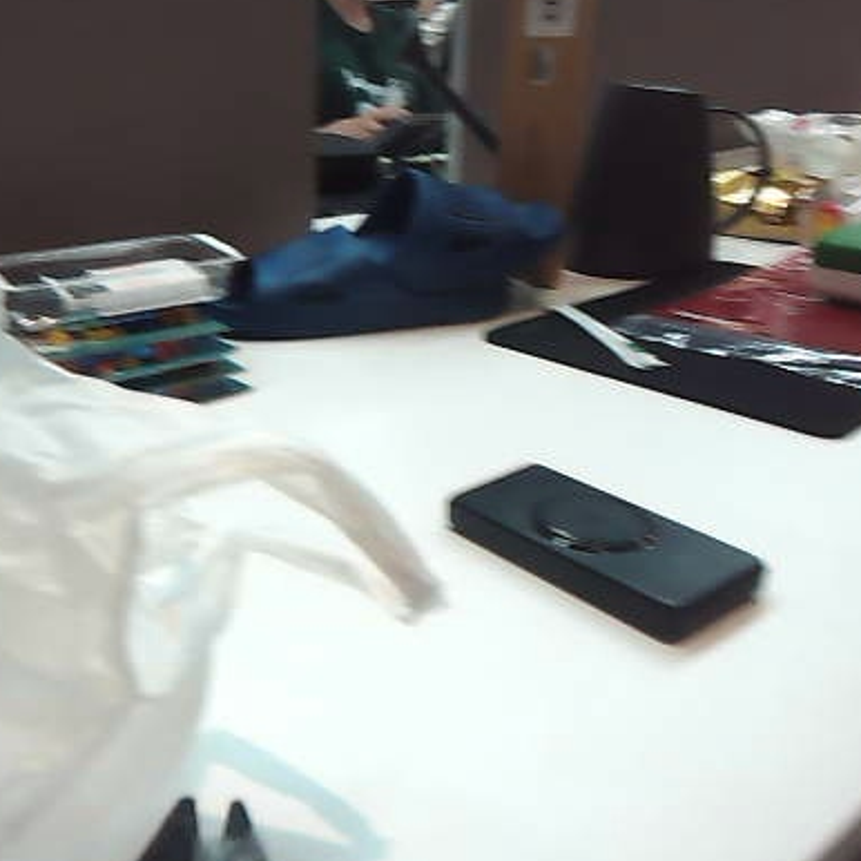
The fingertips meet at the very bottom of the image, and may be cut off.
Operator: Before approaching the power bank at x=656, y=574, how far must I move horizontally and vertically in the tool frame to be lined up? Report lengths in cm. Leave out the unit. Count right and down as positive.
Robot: [15.8, 18.8]
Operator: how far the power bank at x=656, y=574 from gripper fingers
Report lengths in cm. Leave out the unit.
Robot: 38.2
